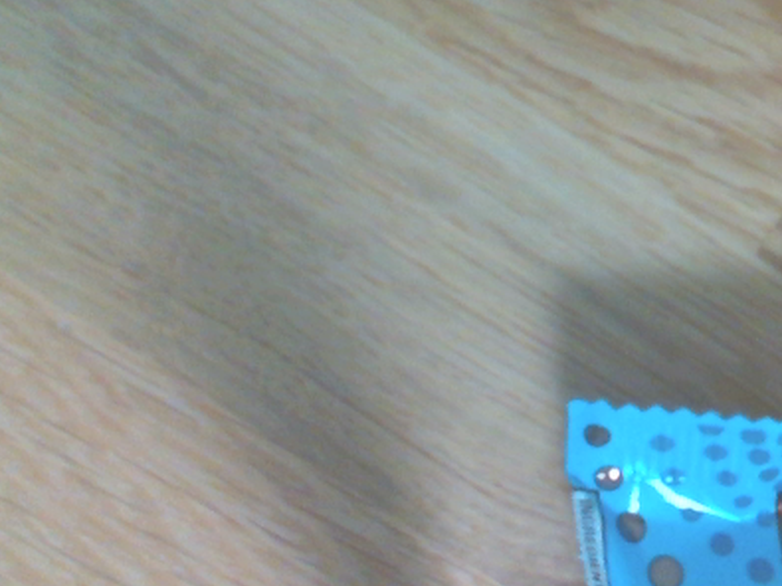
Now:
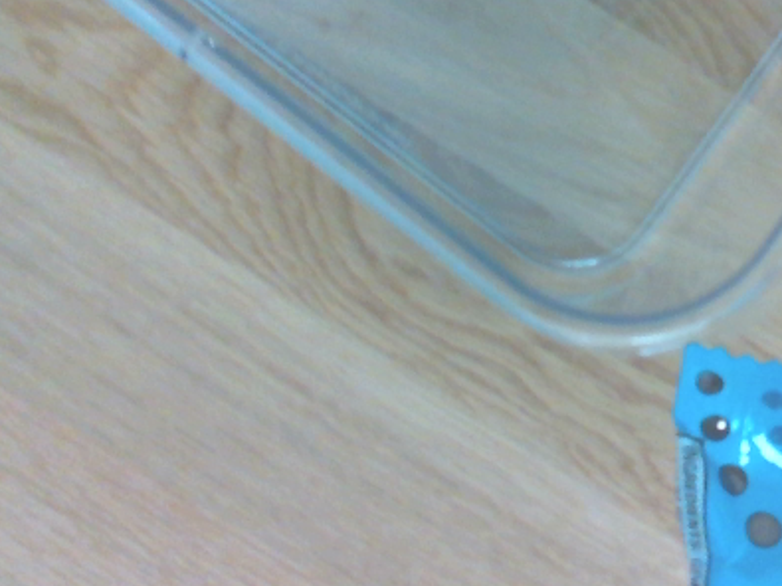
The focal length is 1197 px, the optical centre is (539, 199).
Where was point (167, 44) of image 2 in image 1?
out of view
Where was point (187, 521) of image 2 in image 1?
out of view
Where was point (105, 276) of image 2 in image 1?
out of view
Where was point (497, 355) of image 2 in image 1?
out of view
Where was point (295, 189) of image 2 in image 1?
out of view
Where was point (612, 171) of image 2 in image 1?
out of view
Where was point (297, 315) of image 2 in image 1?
out of view
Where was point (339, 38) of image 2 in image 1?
out of view
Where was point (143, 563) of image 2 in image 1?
out of view
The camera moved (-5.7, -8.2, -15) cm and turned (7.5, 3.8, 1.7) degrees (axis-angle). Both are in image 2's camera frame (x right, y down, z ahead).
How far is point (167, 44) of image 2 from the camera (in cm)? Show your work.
In image 1: out of view, so can't triangulate
Estimated depth ≈ 30.0 cm
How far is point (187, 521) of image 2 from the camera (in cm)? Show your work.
In image 1: out of view, so can't triangulate
Estimated depth ≈ 28.8 cm
